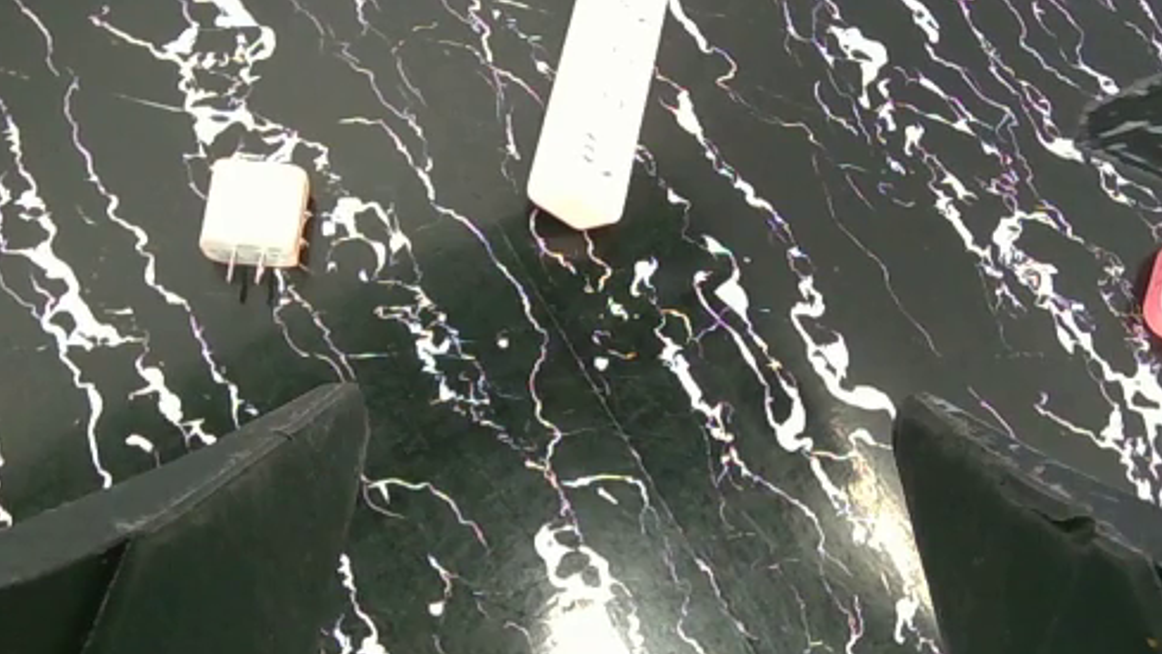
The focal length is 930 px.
Which direction, right or left as seen in the image, should the plug be nudged to get it farther from the strip?
Answer: Left
Measuring in pixels up from the bottom edge of the photo, is the strip at a lesser height than the plug?
Answer: No
If the plug got shoved toward the strip, would it move to the right from the camera's view?
Answer: Yes
Reading the picture upward from its lower edge, which comes last, the strip or the plug?
Answer: The strip
